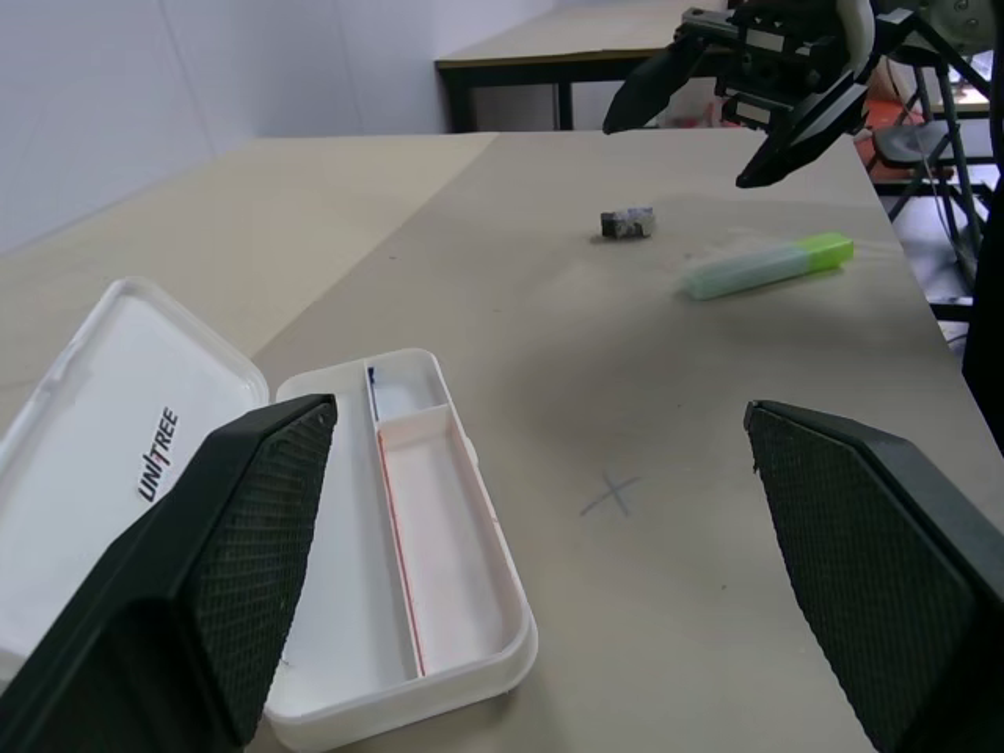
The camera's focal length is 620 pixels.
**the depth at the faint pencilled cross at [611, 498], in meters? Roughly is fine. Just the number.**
0.25

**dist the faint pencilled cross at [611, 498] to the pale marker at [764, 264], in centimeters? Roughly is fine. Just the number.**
22

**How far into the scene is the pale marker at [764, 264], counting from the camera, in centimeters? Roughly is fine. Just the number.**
38

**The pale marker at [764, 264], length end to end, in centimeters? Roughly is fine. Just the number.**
11

